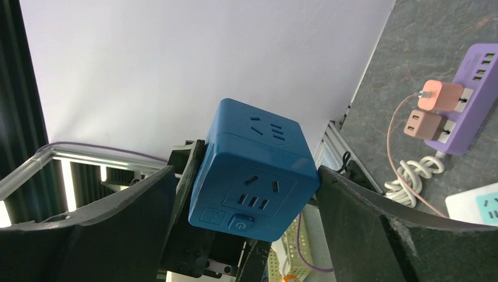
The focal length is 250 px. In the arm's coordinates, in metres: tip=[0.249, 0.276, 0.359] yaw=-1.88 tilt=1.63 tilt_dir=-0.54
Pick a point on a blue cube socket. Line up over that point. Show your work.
Blue cube socket: pixel (256, 183)
Where the gripper would land: (245, 170)
Error right in the image ≈ 0.009 m
Error up in the image ≈ -0.017 m
Image right, in the arm's axes = (cos(yaw), sin(yaw)) = (cos(-1.88), sin(-1.88)) = (-0.304, -0.953)
Image up, in the arm's axes = (-sin(yaw), cos(yaw)) = (0.953, -0.304)
Move = error right * image right + error up * image up = 0.009 * (-0.304, -0.953) + (-0.017) * (0.953, -0.304) = (-0.019, -0.003) m
New position = tip + move = (0.249, 0.276) + (-0.019, -0.003) = (0.230, 0.273) m
Length of the move = sqrt((-0.019)^2 + (-0.003)^2) = 0.019 m
Lined up to begin with (within 0.02 m)? 0.019 < 0.02, so yes
